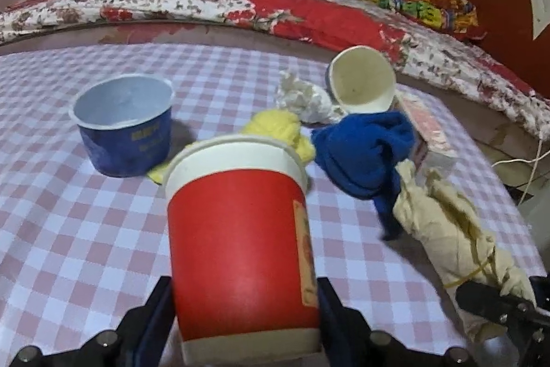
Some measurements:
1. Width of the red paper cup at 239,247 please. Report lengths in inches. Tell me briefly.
Side to side, the width of the red paper cup at 239,247 is about 2.1in.
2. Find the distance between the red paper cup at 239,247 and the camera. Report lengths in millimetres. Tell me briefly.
The camera sees the red paper cup at 239,247 at a depth of 91mm.
